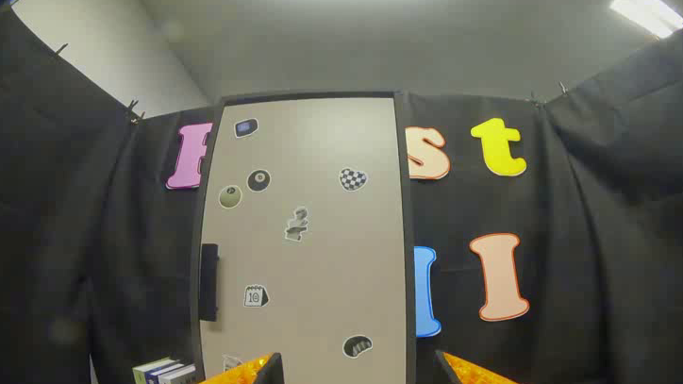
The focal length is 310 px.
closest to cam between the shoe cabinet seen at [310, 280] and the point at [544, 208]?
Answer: The shoe cabinet seen at [310, 280].
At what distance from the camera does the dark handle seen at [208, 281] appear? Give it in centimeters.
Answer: 46.9cm.
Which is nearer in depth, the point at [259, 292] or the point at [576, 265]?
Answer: The point at [259, 292].
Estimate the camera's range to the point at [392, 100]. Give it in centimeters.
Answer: 59.6cm.
